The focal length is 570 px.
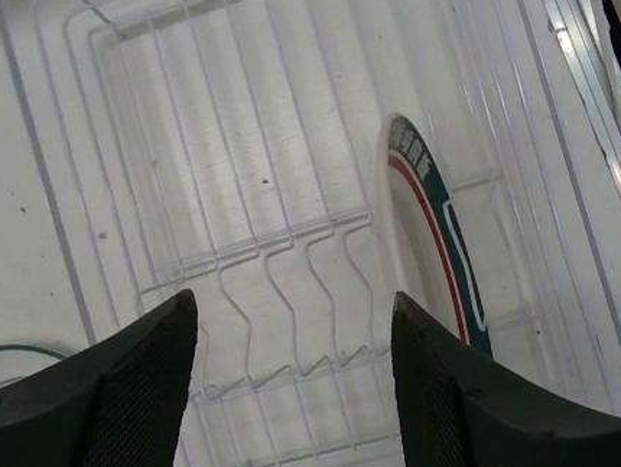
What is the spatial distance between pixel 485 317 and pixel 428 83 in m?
0.184

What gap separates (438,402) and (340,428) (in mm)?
377

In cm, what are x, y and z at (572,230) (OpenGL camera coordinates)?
(19.8, 0.2, -42.3)

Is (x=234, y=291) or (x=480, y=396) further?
(x=234, y=291)

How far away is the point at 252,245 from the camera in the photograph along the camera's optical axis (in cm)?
45.1

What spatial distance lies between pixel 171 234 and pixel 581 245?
1.046 feet

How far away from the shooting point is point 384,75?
0.437 m

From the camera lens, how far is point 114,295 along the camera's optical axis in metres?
0.466

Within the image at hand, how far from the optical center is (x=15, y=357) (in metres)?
0.476

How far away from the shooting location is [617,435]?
0.041 meters

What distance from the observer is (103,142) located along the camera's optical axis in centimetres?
46.5

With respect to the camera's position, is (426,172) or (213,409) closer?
(426,172)

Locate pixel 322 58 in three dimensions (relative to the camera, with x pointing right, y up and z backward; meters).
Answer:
(0.010, 0.136, -0.442)

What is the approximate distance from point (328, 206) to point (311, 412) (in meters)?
0.164

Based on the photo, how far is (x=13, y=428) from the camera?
61 millimetres

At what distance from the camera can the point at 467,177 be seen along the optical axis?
1.412 ft

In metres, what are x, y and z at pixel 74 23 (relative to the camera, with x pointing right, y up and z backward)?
(-0.194, 0.172, -0.466)

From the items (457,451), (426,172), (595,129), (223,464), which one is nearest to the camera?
(457,451)

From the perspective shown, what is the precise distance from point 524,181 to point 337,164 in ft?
0.469

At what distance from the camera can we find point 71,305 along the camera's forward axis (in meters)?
0.470

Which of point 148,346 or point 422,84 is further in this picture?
point 422,84

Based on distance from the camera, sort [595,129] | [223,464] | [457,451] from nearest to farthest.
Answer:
[457,451]
[595,129]
[223,464]
